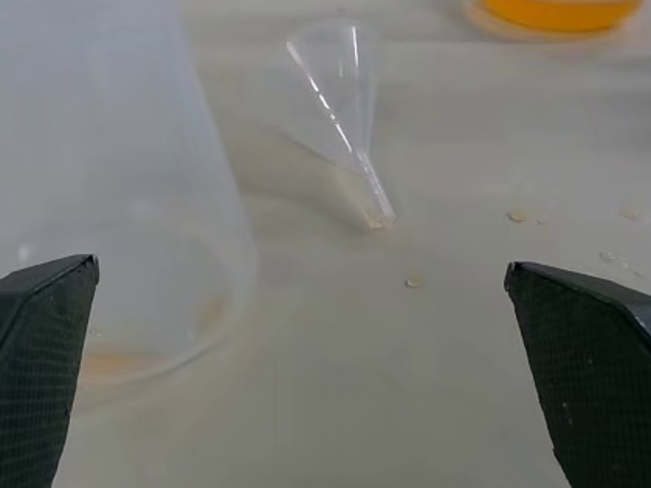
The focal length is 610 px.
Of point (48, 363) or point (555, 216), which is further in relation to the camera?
point (555, 216)

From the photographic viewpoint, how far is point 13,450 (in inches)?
2.53

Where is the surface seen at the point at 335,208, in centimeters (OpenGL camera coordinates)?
(0.3, 1.3, -22.6)

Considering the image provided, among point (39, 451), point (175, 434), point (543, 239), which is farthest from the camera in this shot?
point (543, 239)

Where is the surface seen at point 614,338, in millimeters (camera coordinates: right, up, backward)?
(35, -11, -77)

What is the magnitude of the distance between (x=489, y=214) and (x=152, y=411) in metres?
0.139

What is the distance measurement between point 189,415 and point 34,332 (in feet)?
0.312

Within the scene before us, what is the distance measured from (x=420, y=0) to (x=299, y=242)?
0.840 ft

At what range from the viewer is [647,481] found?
7.1 cm

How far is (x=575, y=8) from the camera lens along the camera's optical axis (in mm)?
342

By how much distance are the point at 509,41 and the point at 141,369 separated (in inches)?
11.34

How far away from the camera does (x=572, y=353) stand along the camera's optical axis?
0.284ft

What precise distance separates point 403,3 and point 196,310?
28.8cm

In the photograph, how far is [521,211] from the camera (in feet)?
0.768

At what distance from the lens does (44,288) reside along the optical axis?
0.248 ft

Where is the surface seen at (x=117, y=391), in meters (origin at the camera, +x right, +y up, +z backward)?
(-0.057, -0.041, -0.162)

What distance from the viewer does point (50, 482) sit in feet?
0.252

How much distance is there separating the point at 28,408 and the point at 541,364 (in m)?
0.073

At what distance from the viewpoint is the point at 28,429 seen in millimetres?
68

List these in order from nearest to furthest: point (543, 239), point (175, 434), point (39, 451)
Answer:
point (39, 451) < point (175, 434) < point (543, 239)

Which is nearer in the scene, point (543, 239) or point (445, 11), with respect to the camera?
point (543, 239)

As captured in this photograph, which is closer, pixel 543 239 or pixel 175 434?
pixel 175 434

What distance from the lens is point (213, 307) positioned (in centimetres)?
18.5
